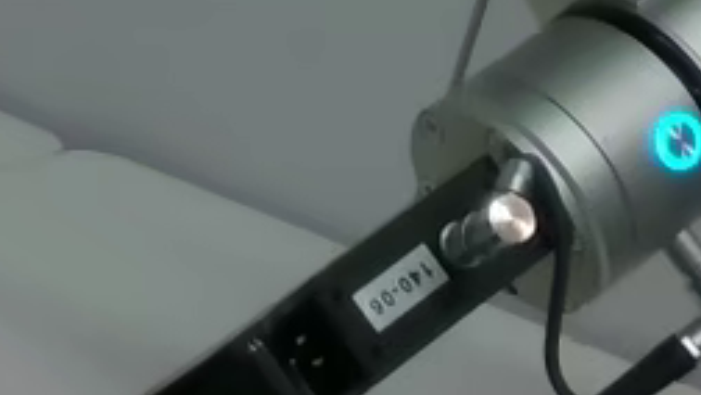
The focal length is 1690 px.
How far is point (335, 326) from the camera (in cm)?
39.9
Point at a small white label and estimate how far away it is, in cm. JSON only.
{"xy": [393, 296], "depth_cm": 40.4}
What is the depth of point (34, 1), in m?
0.97
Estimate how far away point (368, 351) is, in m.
0.40
